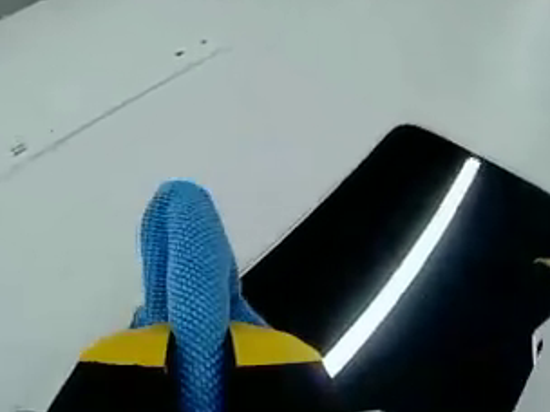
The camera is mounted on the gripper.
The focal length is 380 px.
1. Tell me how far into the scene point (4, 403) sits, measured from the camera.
Approximately 14.5 centimeters.
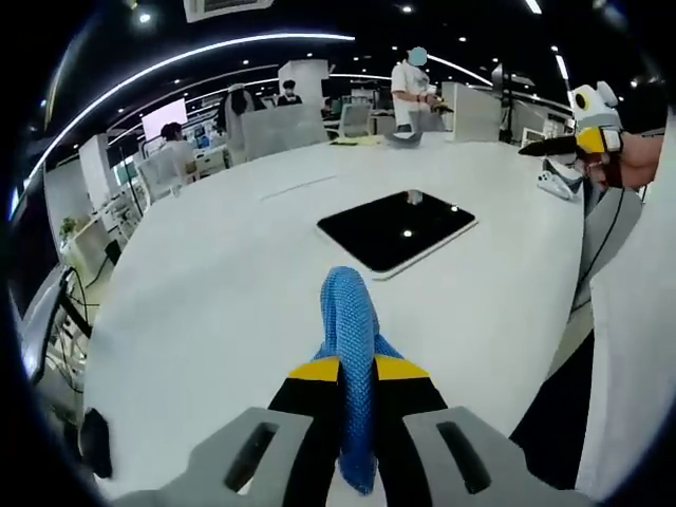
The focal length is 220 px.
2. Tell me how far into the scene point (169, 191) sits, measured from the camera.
Approximately 148.7 centimeters.
